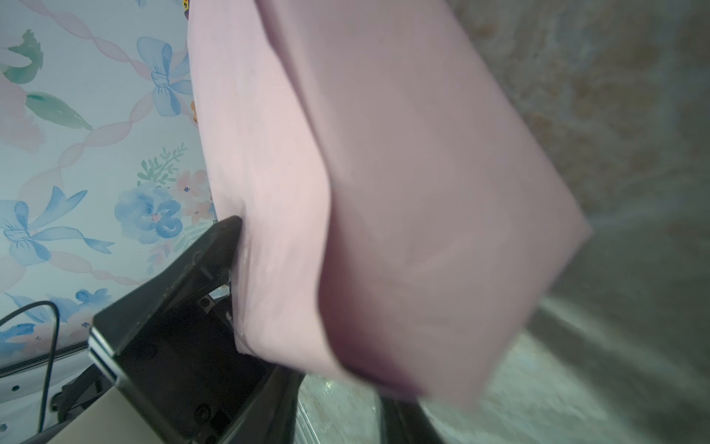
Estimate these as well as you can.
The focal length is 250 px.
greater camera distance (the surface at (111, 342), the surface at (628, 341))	The surface at (111, 342).
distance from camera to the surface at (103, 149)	52.7 centimetres.
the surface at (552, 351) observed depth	8.7 centimetres.
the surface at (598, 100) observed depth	6.9 centimetres.
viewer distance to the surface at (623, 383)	7.3 centimetres.
